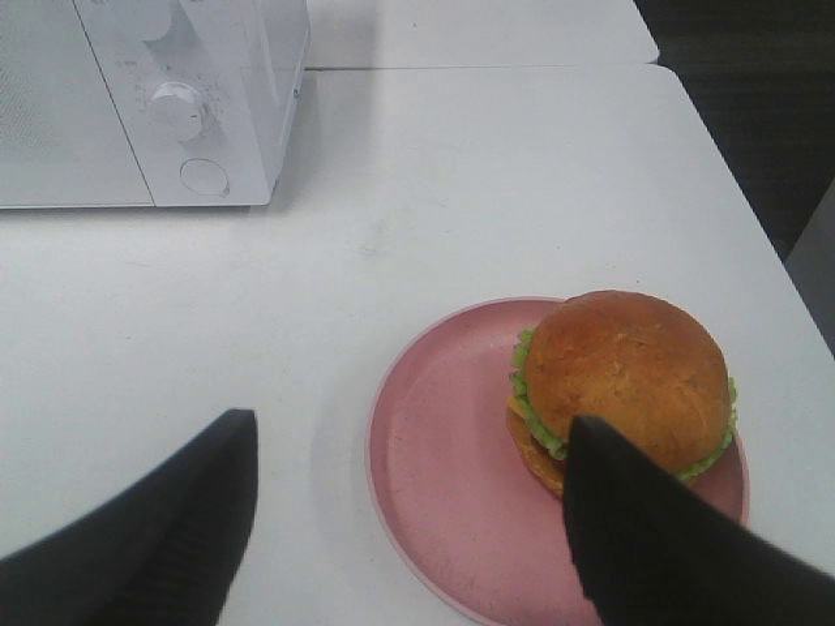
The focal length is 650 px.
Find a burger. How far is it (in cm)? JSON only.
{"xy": [622, 376], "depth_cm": 31.1}
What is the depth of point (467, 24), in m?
0.770
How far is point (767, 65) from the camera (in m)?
2.064
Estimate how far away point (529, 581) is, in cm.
34.0
